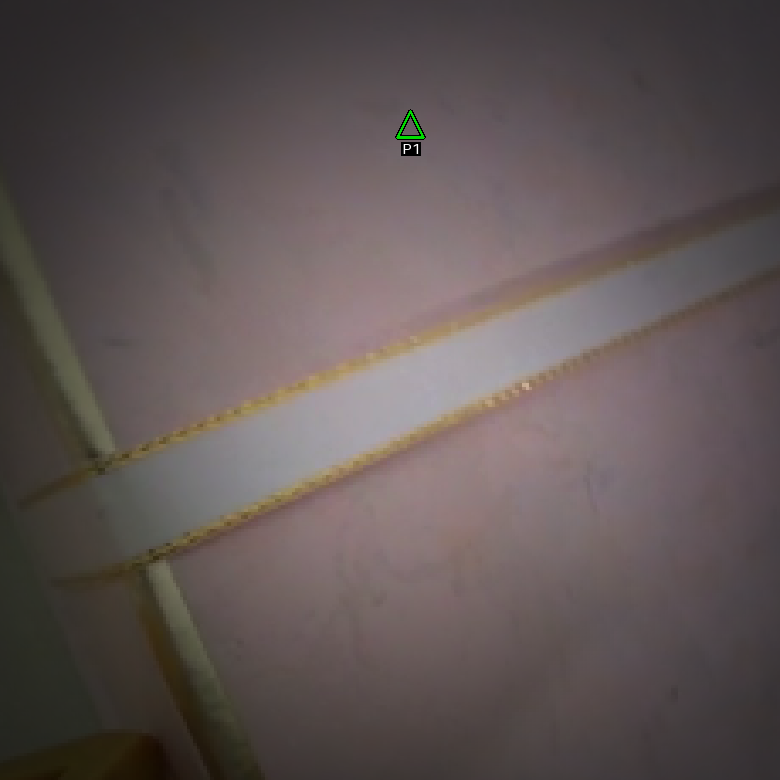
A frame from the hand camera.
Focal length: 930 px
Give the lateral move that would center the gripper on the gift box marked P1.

Close to 1.0 centimetres to the left.

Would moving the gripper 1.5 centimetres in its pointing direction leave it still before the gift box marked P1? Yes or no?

Yes.

